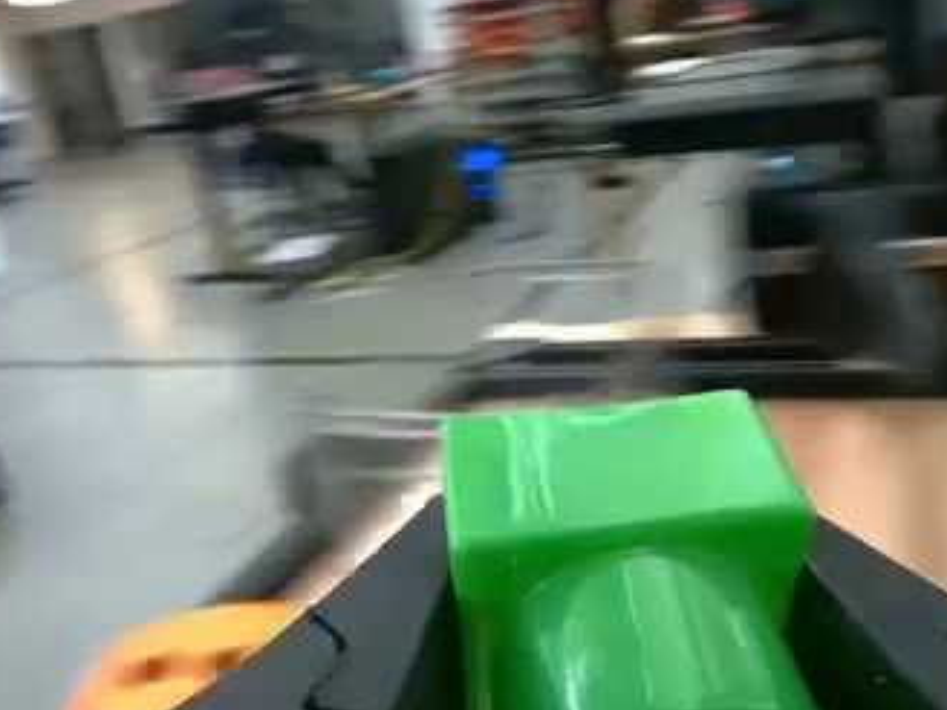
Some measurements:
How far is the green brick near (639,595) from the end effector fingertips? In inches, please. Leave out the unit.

1.3

